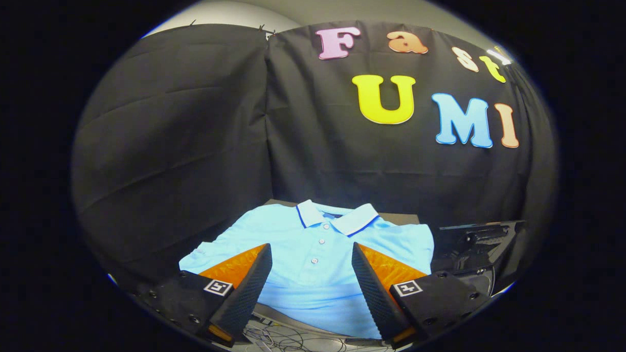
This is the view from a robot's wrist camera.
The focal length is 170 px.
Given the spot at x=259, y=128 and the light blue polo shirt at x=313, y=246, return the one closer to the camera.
the light blue polo shirt at x=313, y=246
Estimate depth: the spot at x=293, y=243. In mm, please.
approximately 253 mm
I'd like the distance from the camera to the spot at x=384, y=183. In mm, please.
approximately 818 mm
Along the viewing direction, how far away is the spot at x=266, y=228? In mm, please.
approximately 303 mm
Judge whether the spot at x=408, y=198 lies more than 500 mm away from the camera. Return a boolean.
true
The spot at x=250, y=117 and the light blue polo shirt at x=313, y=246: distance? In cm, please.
approximately 75 cm
